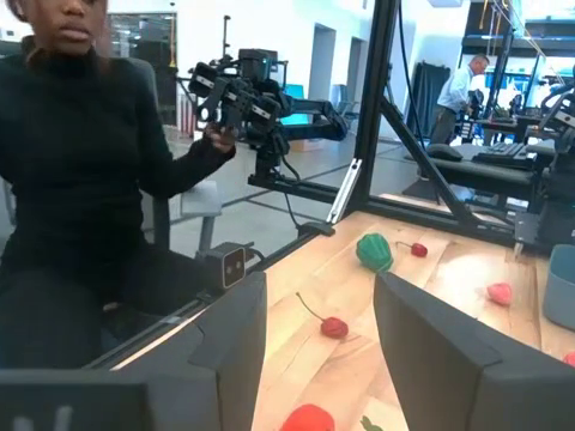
Query: Quick one: how much further out is point 361,52 than point 424,40 in mm?
Result: 752
Query: When you look at this picture and think about how far things are from the camera, which would you say is nearer, point 219,123 or point 560,120?
Result: point 560,120
Query: I'm trying to figure out if point 455,234 or point 137,42 is closer to the camera. Which?
Result: point 455,234
Query: what is distance between point 560,120 and point 361,52
(Unit: mm)
Result: 4505
